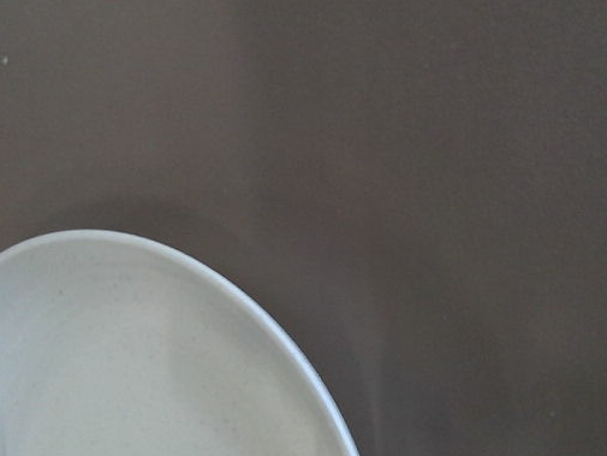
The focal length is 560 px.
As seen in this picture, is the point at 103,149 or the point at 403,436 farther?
the point at 103,149

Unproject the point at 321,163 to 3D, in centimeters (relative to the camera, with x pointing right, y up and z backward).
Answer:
(0.6, 2.0, -17.5)

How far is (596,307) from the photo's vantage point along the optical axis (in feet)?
0.47

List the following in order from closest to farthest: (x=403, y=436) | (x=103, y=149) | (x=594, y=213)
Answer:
(x=594, y=213), (x=403, y=436), (x=103, y=149)

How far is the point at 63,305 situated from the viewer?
0.21m

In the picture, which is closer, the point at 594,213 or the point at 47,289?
the point at 594,213

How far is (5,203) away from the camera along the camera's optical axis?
23.6 cm

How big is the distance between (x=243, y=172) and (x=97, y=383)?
9.7 cm

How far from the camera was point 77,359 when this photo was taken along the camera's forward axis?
21.1 centimetres

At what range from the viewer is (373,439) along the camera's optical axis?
0.553 ft

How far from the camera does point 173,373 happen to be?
193 millimetres

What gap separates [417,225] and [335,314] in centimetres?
3.8

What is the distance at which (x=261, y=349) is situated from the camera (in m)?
0.18

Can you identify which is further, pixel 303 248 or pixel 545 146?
pixel 303 248

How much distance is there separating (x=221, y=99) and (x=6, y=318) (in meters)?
0.12

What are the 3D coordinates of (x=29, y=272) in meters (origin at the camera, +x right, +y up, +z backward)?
(-0.098, -0.016, -0.201)

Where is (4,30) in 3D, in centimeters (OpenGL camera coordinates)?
(-12.3, 8.1, -23.3)

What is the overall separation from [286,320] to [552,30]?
114mm

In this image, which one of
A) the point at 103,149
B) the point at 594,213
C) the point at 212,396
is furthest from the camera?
the point at 103,149

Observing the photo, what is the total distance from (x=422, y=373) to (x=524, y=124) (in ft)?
0.25

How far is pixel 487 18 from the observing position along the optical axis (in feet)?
0.50

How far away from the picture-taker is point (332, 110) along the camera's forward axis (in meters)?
0.17

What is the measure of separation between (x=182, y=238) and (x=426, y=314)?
9.0cm
